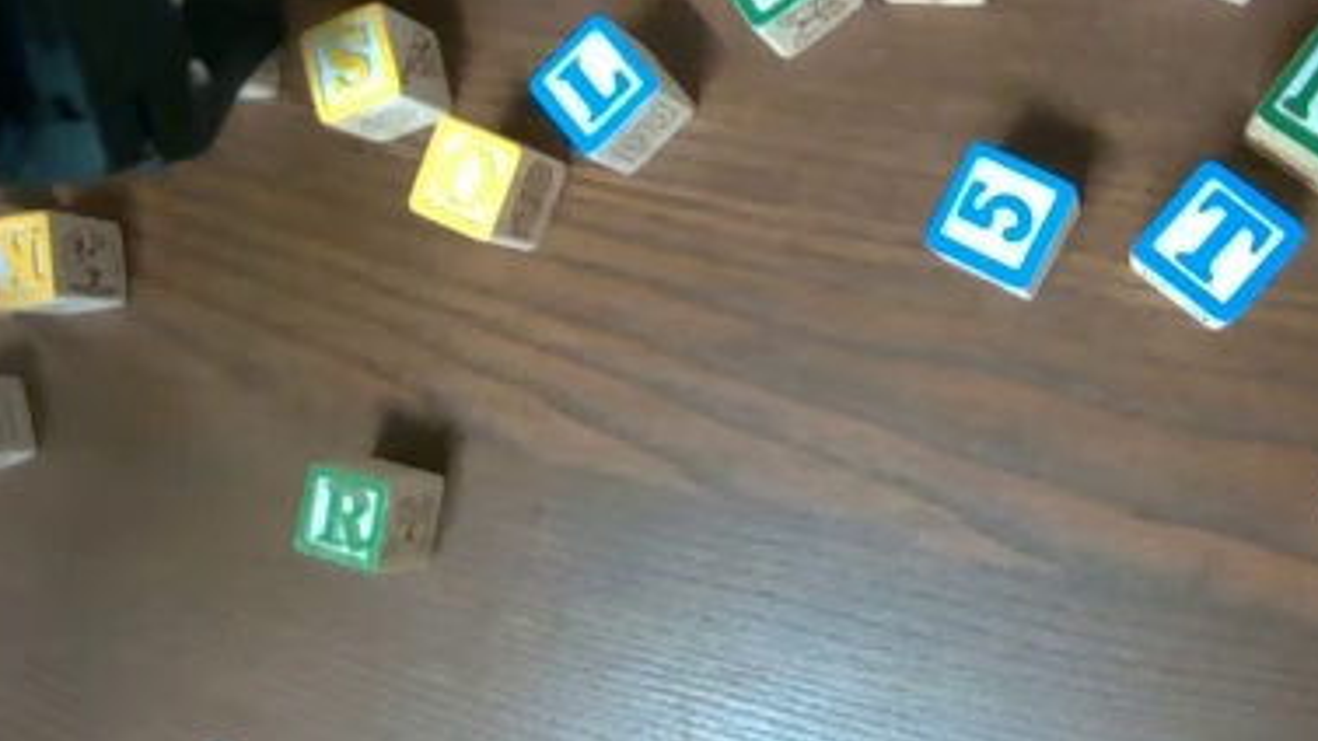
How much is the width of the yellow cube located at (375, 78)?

41 mm, roughly.

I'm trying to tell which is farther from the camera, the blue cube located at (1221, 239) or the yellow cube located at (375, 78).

That's the yellow cube.

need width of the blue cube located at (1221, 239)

My estimate is 29 mm.

